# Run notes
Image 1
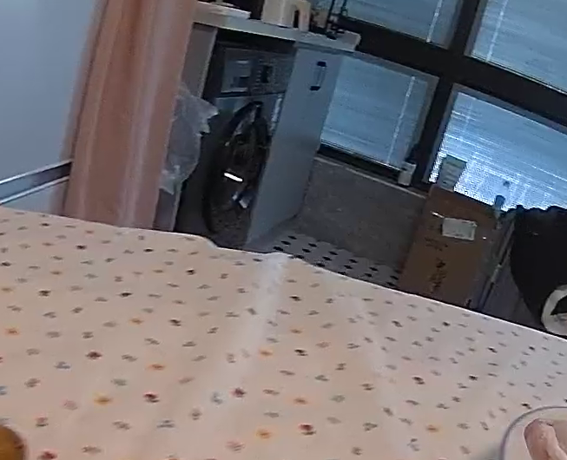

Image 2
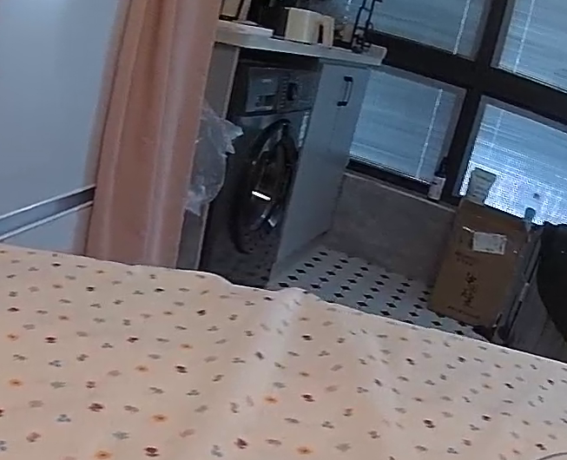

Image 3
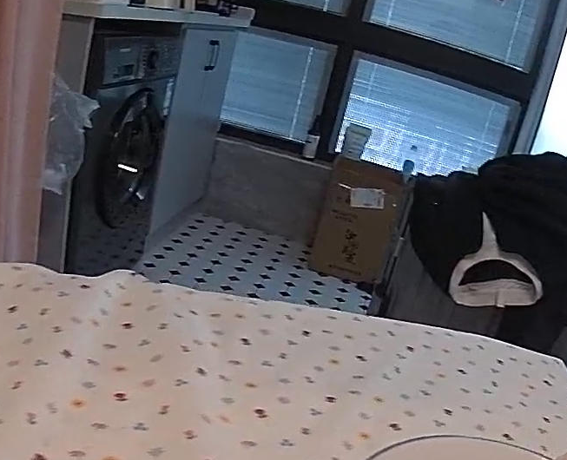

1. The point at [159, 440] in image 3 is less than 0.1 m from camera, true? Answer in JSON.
{"result": false}
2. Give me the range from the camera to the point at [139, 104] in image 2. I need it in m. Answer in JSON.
{"result_m": 1.19}
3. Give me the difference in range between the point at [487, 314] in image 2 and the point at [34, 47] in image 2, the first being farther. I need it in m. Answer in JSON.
{"result_m": 1.51}
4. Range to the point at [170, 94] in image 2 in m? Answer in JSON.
{"result_m": 1.23}
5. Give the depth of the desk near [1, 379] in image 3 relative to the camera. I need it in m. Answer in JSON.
{"result_m": 0.33}
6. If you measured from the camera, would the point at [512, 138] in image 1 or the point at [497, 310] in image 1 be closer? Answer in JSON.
{"result": "point at [497, 310] in image 1"}
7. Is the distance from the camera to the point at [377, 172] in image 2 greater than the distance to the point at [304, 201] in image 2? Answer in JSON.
{"result": true}
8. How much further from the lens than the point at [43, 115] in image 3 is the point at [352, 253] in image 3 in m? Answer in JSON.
{"result_m": 1.31}
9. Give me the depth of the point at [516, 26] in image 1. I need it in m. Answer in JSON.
{"result_m": 2.59}
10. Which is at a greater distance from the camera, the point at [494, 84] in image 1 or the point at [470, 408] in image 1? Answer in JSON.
{"result": "point at [494, 84] in image 1"}
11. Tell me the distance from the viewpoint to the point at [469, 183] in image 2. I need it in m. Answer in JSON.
{"result_m": 2.73}
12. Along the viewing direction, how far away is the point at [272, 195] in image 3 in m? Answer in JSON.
{"result_m": 2.81}
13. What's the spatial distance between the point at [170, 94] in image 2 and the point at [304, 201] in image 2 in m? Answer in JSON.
{"result_m": 1.27}
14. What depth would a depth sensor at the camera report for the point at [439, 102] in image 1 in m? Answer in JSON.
{"result_m": 2.77}
